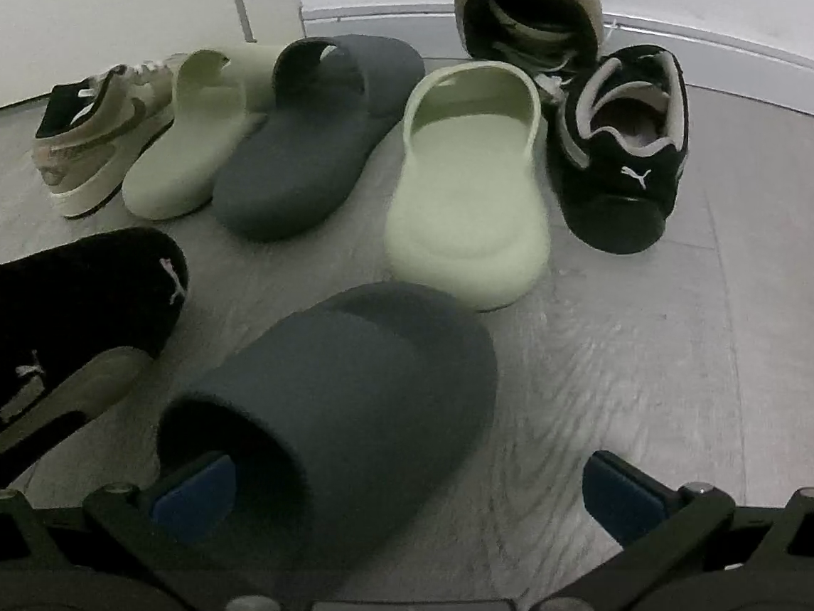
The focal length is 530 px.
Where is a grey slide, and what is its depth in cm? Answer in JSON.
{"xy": [338, 404], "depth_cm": 18.6}
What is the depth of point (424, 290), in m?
0.261
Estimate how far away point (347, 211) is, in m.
0.355
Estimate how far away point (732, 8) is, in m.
0.356
